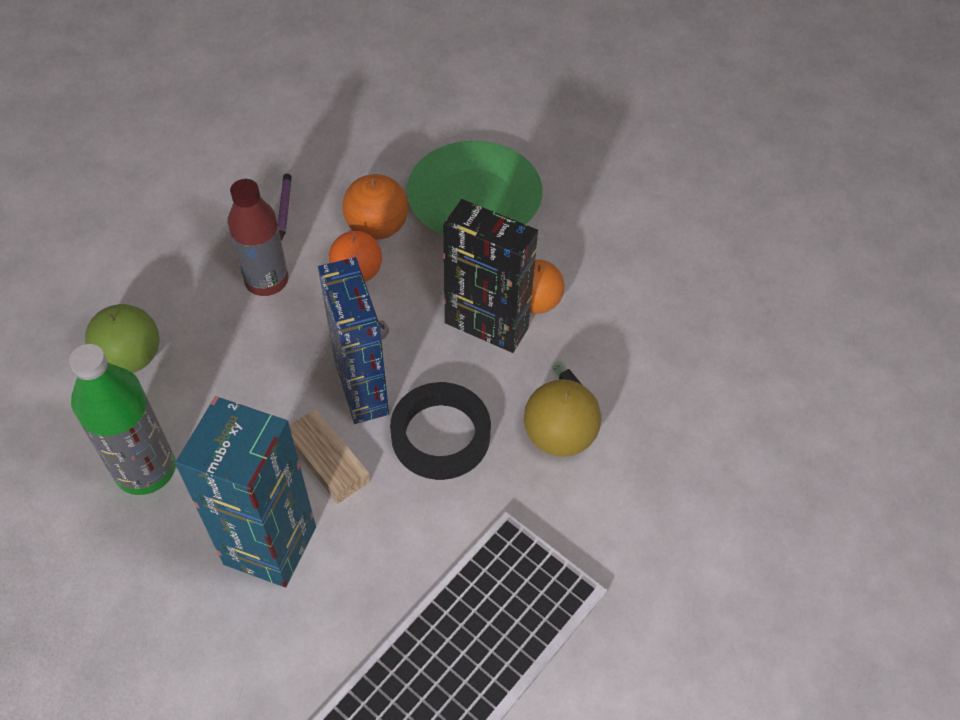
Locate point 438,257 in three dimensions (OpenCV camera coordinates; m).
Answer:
(-0.050, -0.124, 1.259)

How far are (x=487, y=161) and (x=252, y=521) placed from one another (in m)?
0.624

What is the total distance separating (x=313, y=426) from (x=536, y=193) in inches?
16.62

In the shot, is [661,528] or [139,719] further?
[661,528]

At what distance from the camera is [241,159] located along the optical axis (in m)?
1.344

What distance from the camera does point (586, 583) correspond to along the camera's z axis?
101.3 cm

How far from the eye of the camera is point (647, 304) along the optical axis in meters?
1.225

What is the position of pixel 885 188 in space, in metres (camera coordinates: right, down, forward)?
(0.523, -0.221, 1.337)

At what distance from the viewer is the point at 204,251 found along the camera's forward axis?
1.258 m

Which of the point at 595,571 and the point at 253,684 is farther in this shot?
the point at 595,571

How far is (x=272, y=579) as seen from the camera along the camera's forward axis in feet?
3.329

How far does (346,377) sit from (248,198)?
0.225m

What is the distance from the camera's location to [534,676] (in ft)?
3.167

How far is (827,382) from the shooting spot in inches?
46.02

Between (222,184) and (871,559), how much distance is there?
0.882 meters

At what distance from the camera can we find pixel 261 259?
1.167 m

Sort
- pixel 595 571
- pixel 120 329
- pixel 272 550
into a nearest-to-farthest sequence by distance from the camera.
pixel 272 550, pixel 595 571, pixel 120 329
